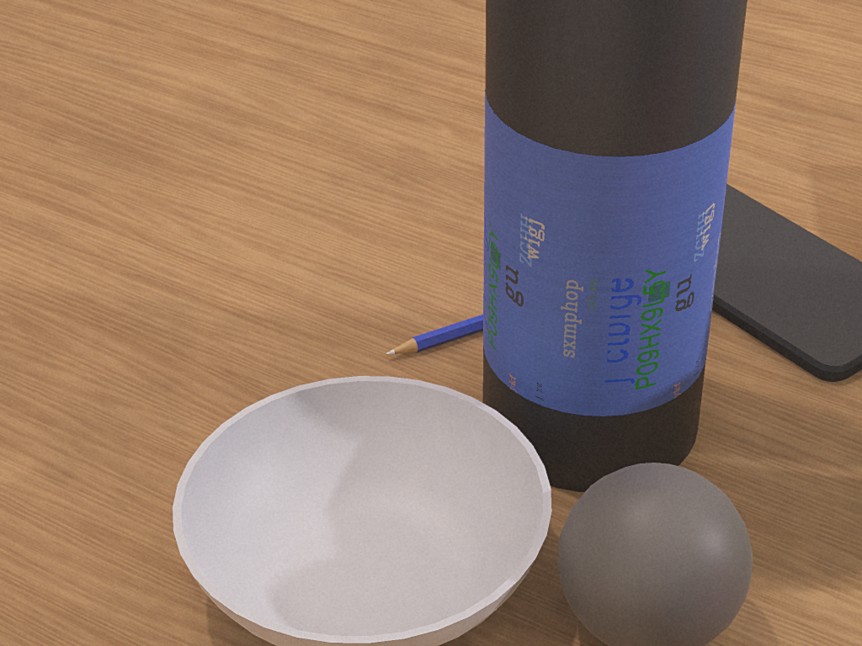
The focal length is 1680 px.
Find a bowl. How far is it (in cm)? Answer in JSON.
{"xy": [362, 513], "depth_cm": 64.0}
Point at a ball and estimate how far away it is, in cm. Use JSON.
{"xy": [655, 558], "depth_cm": 54.6}
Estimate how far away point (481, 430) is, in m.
0.633
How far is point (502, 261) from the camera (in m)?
0.610
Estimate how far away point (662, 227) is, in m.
0.578
